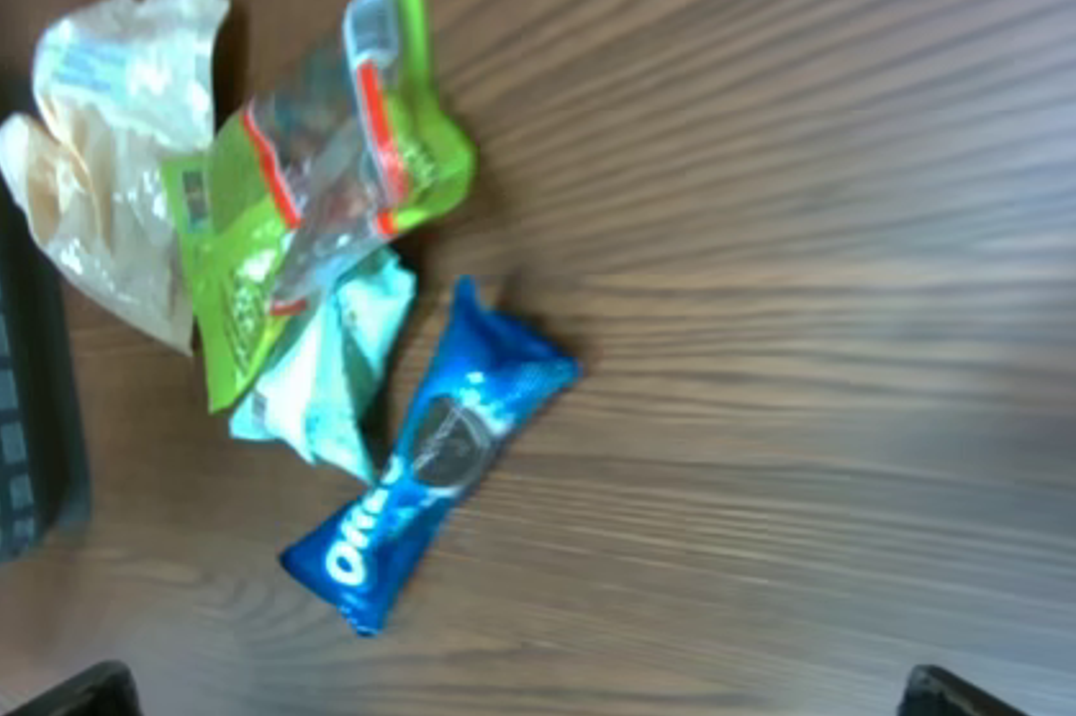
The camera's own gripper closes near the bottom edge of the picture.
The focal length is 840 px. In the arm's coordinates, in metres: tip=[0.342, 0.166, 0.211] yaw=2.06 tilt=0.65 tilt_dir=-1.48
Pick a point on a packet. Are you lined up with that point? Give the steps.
Packet: pixel (502, 368)
Going straight down, the gripper lands at: (905, 409)
Gap right in the image ≈ -0.140 m
Gap up in the image ≈ 0.004 m
Image right, in the arm's axes = (cos(yaw), sin(yaw)) = (cos(2.06), sin(2.06)) = (-0.470, 0.883)
Image up, in the arm's axes = (-sin(yaw), cos(yaw)) = (-0.883, -0.470)
Move = gap right · image right + gap up · image up = -0.140 · (-0.470, 0.883) + 0.004 · (-0.883, -0.470) = (0.062, -0.126) m
Goal = tip + move = (0.342, 0.166) + (0.062, -0.126) = (0.404, 0.040) m
Length of the move = √(0.062² + (-0.126)²) = 0.140 m
Lined up (within 0.02 m)? 0.140 ≥ 0.02, so no
